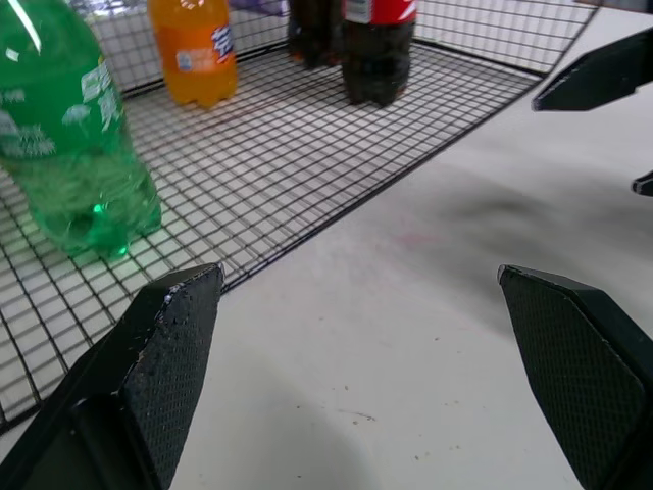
Kindly provide the distance between the point at (286, 200) and the point at (300, 163). Use millimetres.
=> Around 42 millimeters.
Kindly provide the distance between the point at (99, 198) and the point at (417, 267). Use millimetres.
=> Around 162 millimeters.
Kindly provide the distance between the point at (485, 158) and the point at (268, 76). Use millimetres.
=> Around 228 millimeters.
Quick one: depth of the point at (300, 163)? Use millimetres.
=> Around 281 millimeters.
The point at (99, 198) nearer to the lens than the point at (286, 200)?
=> Yes.
So how far away from us is the point at (268, 76) in this picture? Use millimetres.
=> Around 394 millimeters.
Report the depth value at the point at (442, 384). Use millimetres.
=> Around 160 millimeters.
Let me know the depth of the point at (485, 158). Use millimetres.
=> Around 282 millimeters.
